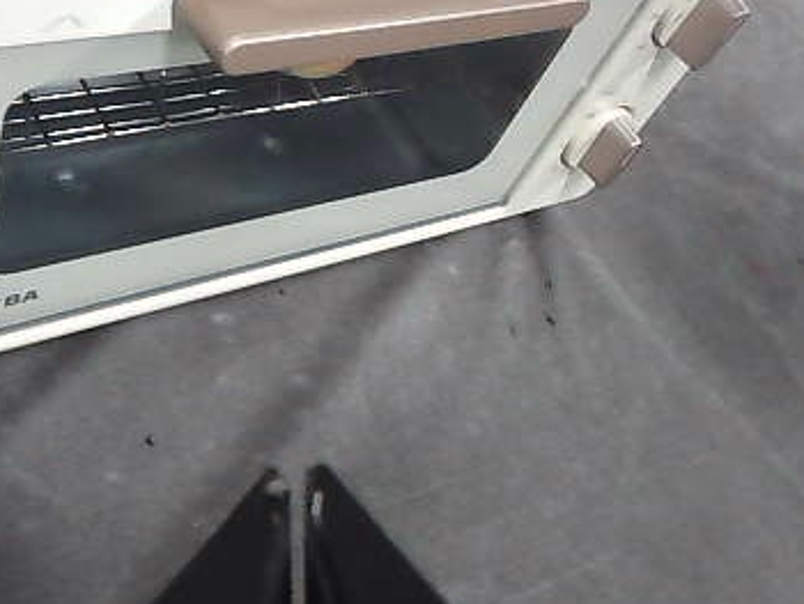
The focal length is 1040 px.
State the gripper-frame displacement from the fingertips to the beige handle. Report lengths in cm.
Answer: 0.3 cm right / 3.0 cm up / 16.4 cm forward
